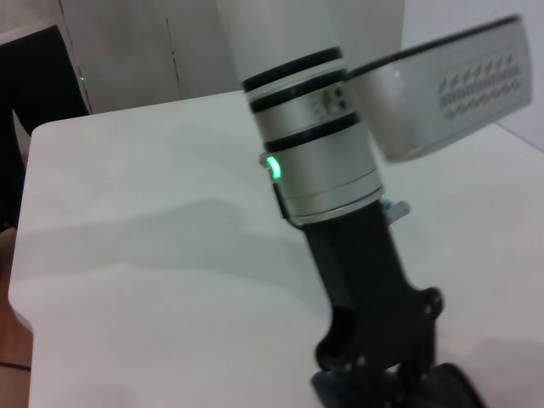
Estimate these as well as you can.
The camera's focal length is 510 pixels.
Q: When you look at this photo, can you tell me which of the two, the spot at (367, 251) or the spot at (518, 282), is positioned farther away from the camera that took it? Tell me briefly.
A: The spot at (518, 282), it's more distant.
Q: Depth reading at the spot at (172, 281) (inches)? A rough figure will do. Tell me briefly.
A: Roughly 18 in from the viewpoint.
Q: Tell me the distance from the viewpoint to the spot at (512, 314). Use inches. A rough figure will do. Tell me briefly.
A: Somewhere near 16 in.
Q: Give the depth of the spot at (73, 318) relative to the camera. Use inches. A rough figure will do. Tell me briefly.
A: Close to 17 in.
